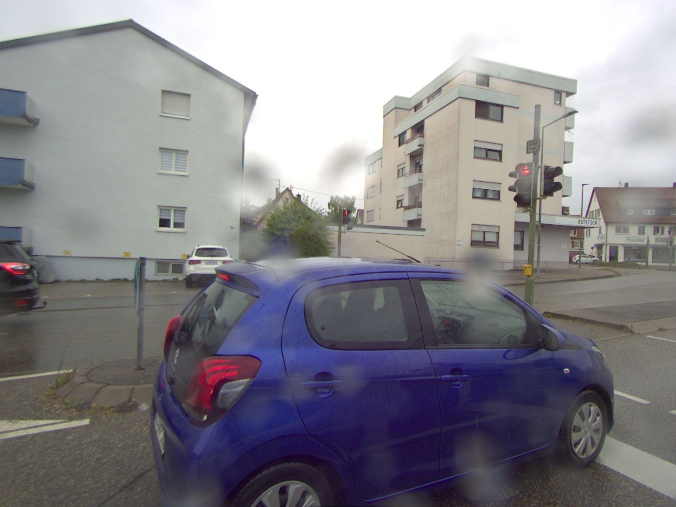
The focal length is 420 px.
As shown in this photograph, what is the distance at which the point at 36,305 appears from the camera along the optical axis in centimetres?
769

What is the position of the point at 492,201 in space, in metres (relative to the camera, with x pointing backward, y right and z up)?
(-29.89, 11.23, 3.63)

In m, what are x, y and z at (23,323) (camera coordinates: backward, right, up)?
(-7.49, -5.49, -1.17)

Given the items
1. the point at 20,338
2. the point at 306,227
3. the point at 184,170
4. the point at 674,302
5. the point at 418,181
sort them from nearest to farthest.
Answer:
the point at 20,338 → the point at 674,302 → the point at 306,227 → the point at 184,170 → the point at 418,181

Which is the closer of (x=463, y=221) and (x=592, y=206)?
(x=463, y=221)

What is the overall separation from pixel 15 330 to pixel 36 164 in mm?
14328

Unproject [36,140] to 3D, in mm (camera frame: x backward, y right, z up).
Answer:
(-18438, -12944, 4669)

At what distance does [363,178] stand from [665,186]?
54.9 m

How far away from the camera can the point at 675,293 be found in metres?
12.8

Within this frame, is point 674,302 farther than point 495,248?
No

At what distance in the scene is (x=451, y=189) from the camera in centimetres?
2931

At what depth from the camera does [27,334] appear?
743 centimetres

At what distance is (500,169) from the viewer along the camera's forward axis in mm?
30221

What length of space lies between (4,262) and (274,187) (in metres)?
62.6

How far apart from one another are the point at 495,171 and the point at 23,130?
27428 millimetres

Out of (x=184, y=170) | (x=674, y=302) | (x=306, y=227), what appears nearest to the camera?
(x=674, y=302)

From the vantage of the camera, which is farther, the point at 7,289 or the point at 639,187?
the point at 639,187

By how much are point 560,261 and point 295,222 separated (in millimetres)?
26042

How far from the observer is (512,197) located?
7.78 metres

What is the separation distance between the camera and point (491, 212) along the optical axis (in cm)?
2994

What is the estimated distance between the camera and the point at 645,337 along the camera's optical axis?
23.6 feet

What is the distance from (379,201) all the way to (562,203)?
1653 cm

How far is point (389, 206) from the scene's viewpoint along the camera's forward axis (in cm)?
3947
